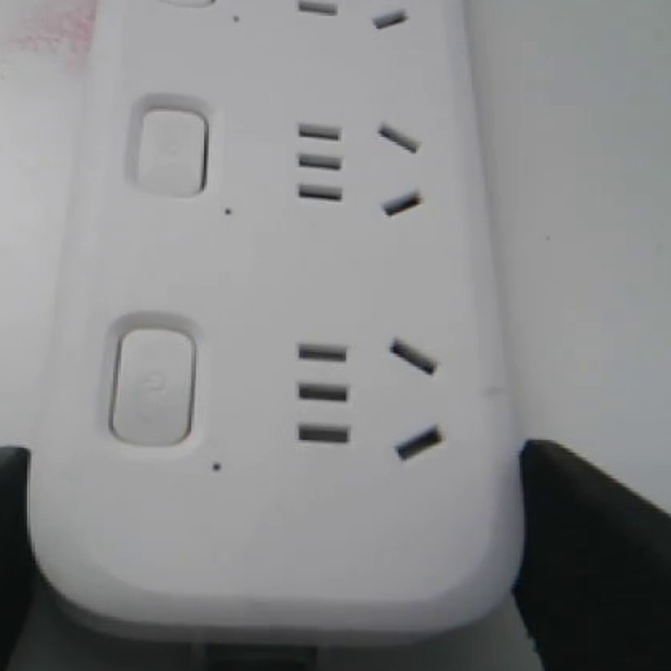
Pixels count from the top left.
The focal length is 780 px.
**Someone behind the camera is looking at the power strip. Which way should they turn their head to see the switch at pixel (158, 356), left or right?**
left

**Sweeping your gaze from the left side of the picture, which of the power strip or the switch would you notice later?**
the power strip

